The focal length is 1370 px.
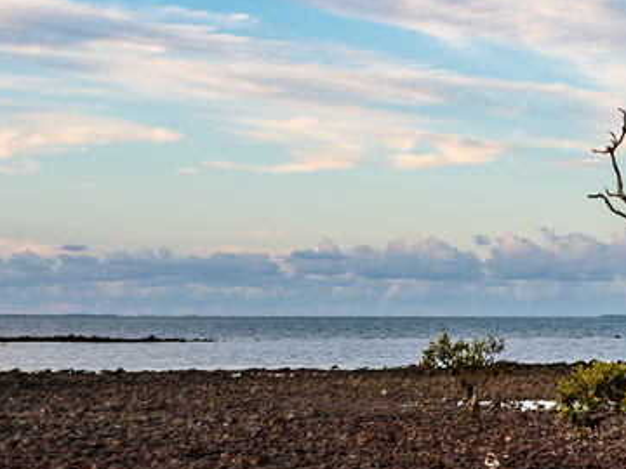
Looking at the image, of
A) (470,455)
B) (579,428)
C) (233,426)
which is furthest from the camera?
(233,426)

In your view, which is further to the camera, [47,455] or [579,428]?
[47,455]

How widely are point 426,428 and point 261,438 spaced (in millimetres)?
5697

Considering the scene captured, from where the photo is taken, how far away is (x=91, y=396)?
50389 millimetres

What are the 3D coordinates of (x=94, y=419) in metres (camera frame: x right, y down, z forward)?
(-5.23, 4.53, 34.87)

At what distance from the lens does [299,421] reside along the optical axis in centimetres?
3401

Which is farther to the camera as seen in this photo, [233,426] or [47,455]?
[233,426]

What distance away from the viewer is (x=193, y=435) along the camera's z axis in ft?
90.1

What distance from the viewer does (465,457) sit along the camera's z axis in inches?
917

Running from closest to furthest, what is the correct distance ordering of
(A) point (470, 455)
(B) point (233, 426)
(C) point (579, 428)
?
(C) point (579, 428) → (A) point (470, 455) → (B) point (233, 426)

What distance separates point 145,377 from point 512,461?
43.9m

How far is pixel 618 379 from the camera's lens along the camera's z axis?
61.1 ft

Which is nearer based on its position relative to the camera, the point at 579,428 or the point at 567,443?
the point at 579,428

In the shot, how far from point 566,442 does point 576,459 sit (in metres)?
3.66

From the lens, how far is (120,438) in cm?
2683

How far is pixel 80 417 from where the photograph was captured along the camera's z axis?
117ft

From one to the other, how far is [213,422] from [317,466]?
1123 centimetres

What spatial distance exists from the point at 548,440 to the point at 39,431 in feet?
34.1

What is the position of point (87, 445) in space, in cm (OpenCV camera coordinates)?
(-395, 378, 2555)

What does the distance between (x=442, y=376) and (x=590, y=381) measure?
4411cm

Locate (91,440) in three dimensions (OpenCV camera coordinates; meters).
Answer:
(-4.05, 3.84, 26.61)

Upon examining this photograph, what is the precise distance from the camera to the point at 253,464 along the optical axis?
22120 mm

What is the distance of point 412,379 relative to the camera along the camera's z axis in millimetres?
59322
